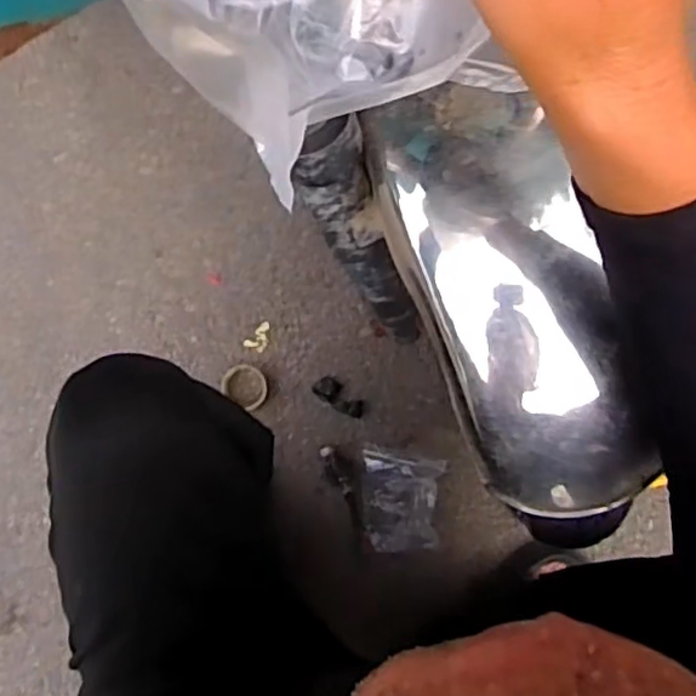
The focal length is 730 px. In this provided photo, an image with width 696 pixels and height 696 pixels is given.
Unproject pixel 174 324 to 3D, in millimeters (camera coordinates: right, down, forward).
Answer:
(-210, -29, 876)

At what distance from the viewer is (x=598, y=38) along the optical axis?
18.1 centimetres

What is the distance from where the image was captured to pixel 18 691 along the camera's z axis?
0.858m

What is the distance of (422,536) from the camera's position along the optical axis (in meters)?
0.808

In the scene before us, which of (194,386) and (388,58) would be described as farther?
(194,386)

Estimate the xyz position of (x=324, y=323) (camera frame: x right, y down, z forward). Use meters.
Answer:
(-0.028, -0.030, 0.866)

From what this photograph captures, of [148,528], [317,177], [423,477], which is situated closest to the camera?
[317,177]

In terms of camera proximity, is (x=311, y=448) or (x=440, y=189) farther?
(x=311, y=448)

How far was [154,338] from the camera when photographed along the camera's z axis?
0.877 m

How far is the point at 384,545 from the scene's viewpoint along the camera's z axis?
2.744 ft

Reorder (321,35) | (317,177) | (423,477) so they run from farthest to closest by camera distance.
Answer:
(423,477) > (317,177) > (321,35)

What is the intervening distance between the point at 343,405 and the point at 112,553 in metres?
0.375

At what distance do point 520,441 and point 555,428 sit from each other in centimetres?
2.0

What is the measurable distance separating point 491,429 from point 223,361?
526 mm

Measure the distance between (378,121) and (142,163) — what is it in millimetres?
567

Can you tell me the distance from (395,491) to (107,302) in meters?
0.418

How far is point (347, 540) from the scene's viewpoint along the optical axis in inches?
32.98

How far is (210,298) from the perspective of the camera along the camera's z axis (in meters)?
0.874

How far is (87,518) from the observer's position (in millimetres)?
520

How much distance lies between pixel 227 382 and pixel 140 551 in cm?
35.4

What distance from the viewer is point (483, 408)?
39.0cm

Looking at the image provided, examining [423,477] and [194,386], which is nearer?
[194,386]

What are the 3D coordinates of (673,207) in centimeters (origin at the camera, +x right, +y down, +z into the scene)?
(10.1, -4.3, 22.4)
